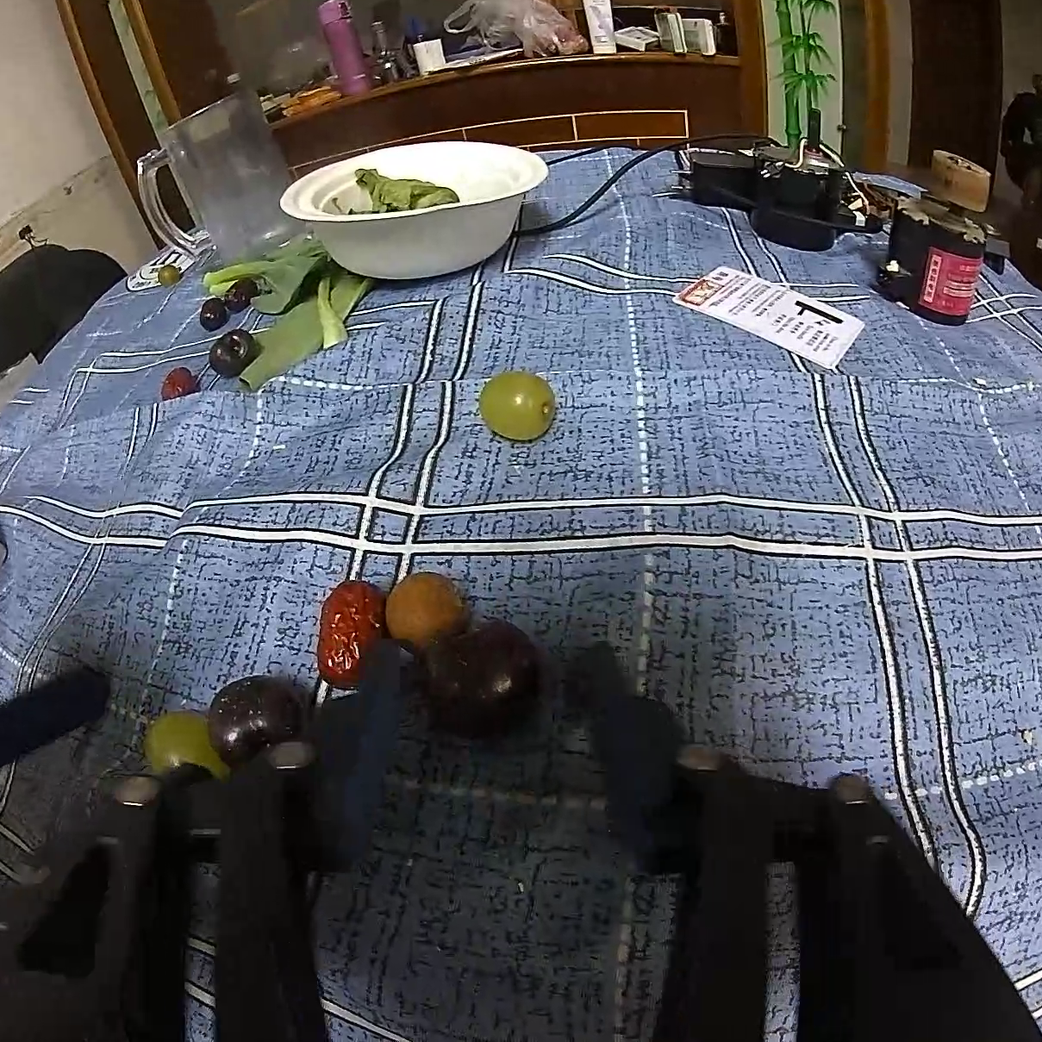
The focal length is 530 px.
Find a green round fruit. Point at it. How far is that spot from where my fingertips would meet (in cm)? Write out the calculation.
Where the fingertips would meet: at (491, 662), depth ≈ 12.9 cm
Green round fruit: at (518, 402), depth ≈ 17.3 cm
Ahead = object depth − fingertip depth = 17.3 − 12.9 = 4.4 cm
Right of the fingertips ≈ 0.9 cm
Down from the fingertips ≈ -7.5 cm
Distance = √(ahead² + right² + down²) = √(4.4² + 0.9² + (-7.5)²) = 8.7 cm
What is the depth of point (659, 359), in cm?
19.6
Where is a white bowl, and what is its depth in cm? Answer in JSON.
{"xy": [441, 238], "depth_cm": 23.7}
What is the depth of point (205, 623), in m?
0.16
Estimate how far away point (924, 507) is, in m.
0.13
